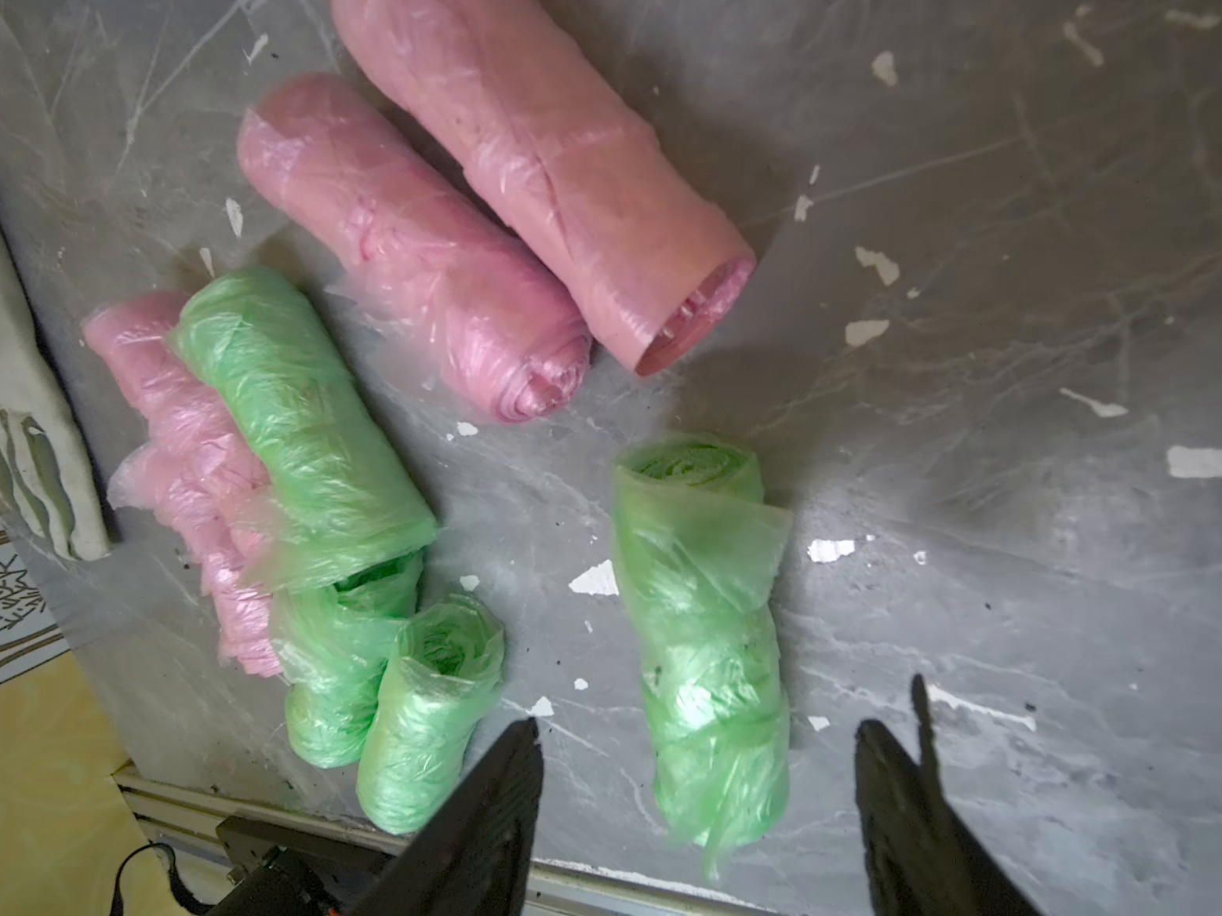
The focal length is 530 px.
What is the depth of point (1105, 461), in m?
0.111
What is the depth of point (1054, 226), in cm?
10.3
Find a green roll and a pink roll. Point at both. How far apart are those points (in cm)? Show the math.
Green roll: at (702, 538), depth ≈ 11.4 cm
Pink roll: at (456, 41), depth ≈ 11.0 cm
Offset across the image ≈ 10.9 cm
Depth offset = 11.4 - 11.0 = 0.4 cm
Straight-line distance = √(offset across the image² + depth offset²) = √(10.9² + 0.4²) = 10.9 cm
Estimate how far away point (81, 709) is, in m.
0.480
